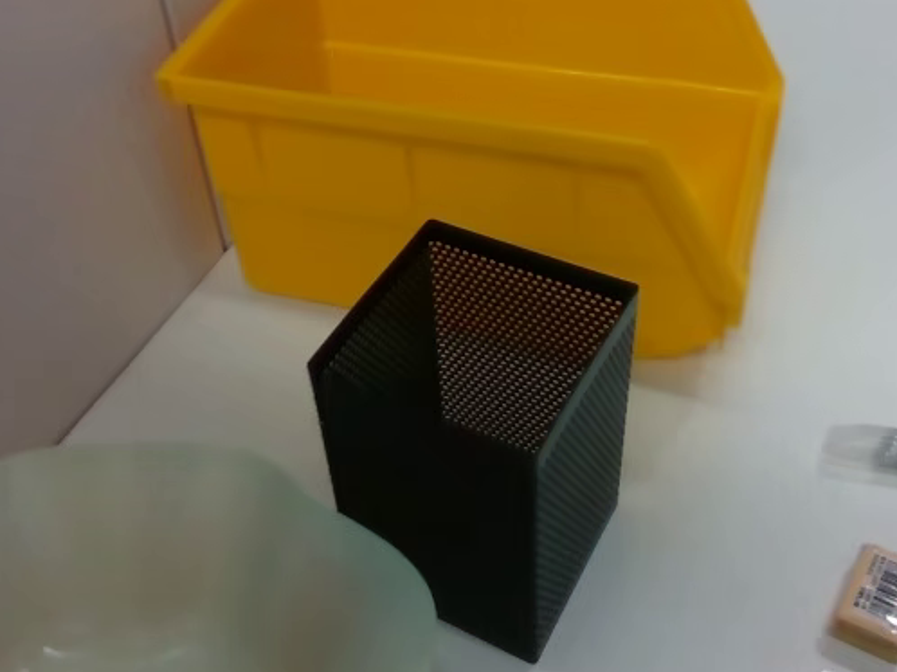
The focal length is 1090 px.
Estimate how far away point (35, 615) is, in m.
0.360
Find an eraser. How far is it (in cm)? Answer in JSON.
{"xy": [883, 599], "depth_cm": 35.1}
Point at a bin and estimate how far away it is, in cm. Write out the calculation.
Location: (474, 184)
Endpoints: (166, 63), (769, 166)
Size in pixels = √((769 - 166)² + (166 - 63)²) = 612 px
Actual size ≈ 24.2 cm
Distance from the camera = focal length × actual size / size in pixels = 1090 × 24.2 / 612 = 43.1 cm
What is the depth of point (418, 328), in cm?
36.2
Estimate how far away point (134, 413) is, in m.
0.445
